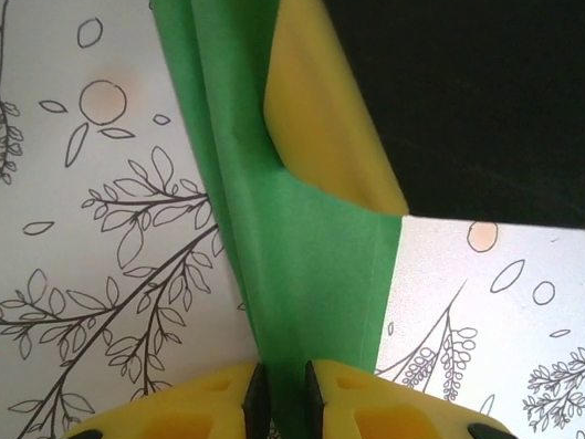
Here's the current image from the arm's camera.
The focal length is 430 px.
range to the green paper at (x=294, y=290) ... 93 millimeters
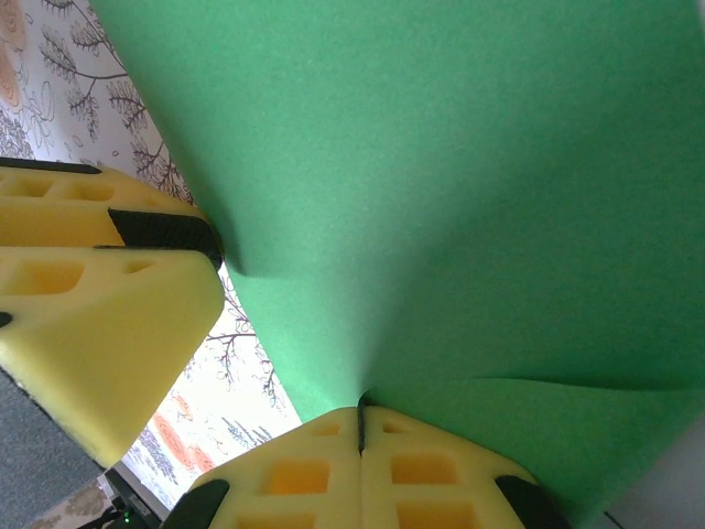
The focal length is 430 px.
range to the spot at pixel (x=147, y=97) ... 101 millimeters
